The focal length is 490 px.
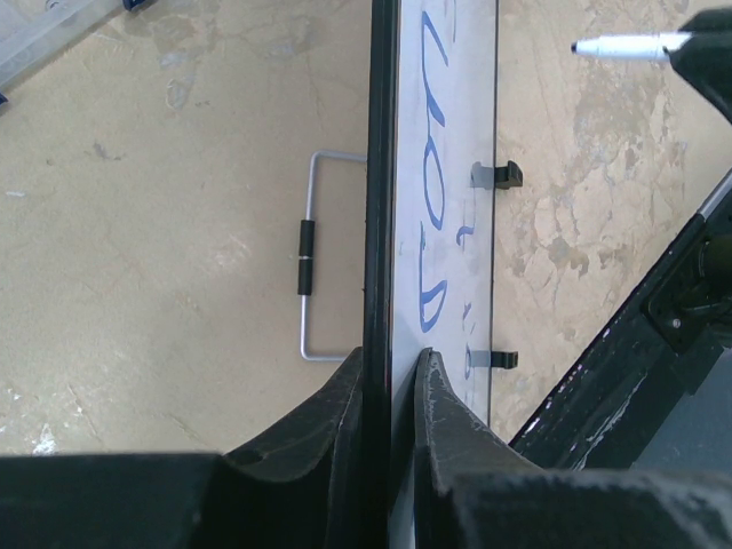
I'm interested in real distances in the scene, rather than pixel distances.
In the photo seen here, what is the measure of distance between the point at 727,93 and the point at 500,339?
0.276 m

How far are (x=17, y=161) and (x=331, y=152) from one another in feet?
0.632

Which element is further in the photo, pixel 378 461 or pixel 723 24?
pixel 723 24

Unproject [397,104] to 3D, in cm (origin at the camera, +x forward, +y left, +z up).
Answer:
(11.2, -0.7, 3.9)

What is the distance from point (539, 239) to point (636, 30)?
0.803 ft

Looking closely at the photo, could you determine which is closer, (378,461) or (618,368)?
(378,461)

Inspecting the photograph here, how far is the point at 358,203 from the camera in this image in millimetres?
376

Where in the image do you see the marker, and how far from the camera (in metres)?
[626, 46], 0.175 metres

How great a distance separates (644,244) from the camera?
1.498ft

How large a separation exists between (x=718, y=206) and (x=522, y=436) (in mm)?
327

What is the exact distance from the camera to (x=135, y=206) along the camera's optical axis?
337mm

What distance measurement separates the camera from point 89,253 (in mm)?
329

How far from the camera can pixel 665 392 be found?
45.1 centimetres

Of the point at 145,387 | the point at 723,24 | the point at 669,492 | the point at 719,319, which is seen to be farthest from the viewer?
the point at 719,319

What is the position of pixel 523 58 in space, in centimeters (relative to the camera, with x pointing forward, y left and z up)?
(42.4, -14.0, 19.2)

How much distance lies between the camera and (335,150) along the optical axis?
373 millimetres

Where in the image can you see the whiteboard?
(450, 137)

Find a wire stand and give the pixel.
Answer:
(311, 257)

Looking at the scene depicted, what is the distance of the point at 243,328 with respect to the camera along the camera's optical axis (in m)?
0.352

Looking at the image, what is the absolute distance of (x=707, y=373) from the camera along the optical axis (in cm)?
46.7
